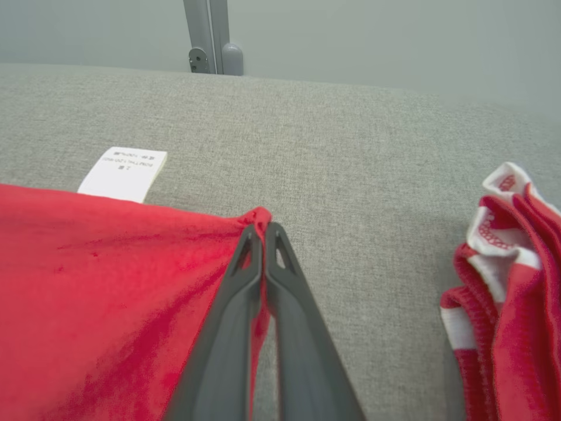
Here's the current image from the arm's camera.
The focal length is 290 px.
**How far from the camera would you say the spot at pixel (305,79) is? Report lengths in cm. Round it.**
58 centimetres

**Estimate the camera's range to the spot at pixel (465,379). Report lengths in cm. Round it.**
13 centimetres

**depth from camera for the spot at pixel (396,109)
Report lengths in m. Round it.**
0.26 metres

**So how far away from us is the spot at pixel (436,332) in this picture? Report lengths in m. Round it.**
0.15 metres

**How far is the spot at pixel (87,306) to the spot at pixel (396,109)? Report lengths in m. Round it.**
0.27 metres

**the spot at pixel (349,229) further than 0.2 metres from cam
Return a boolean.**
false

